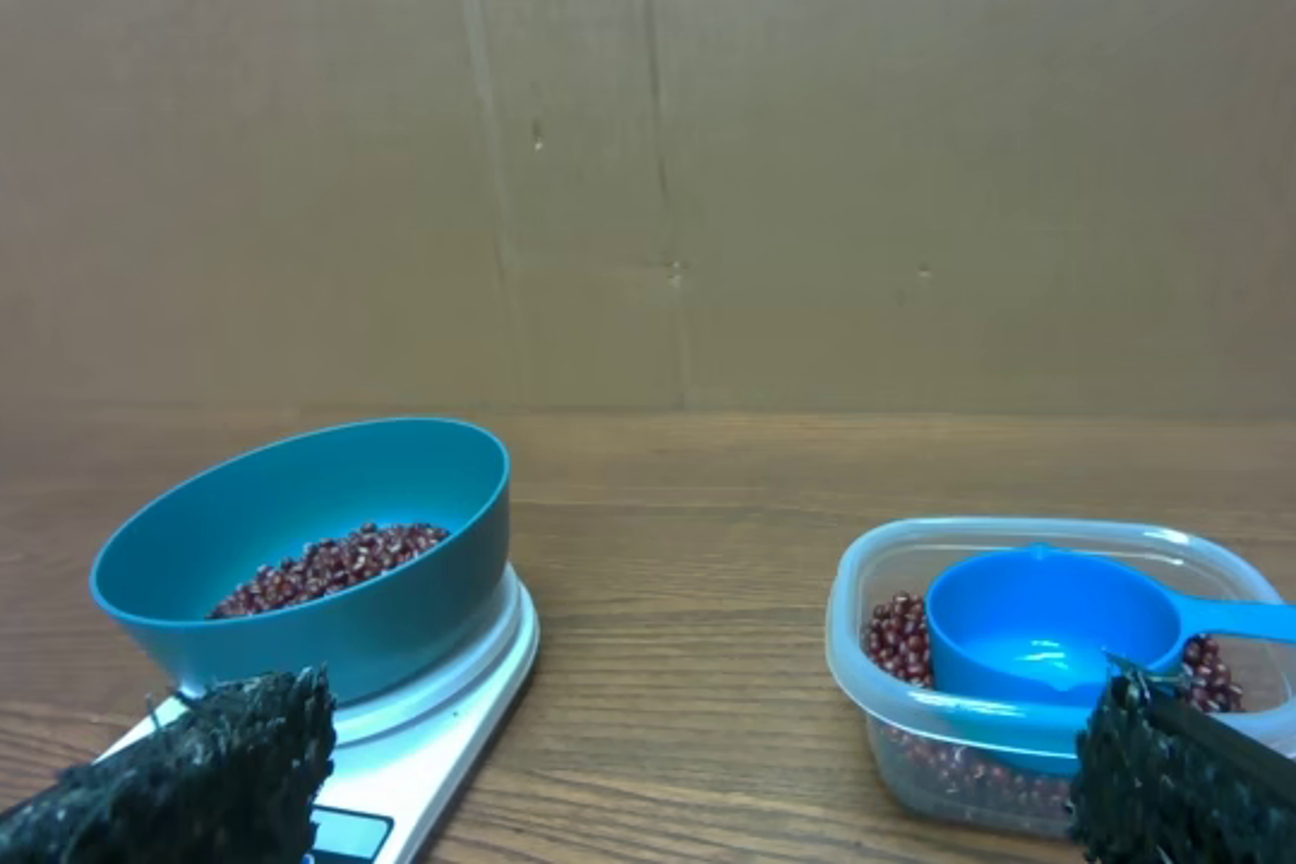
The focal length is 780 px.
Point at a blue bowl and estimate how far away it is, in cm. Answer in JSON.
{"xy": [411, 469], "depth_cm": 41.4}
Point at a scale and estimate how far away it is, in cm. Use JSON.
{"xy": [416, 733], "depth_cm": 31.7}
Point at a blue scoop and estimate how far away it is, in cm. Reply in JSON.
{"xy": [1040, 608], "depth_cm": 31.7}
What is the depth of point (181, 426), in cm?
71.5
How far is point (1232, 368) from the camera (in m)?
0.553
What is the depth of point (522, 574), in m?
0.456
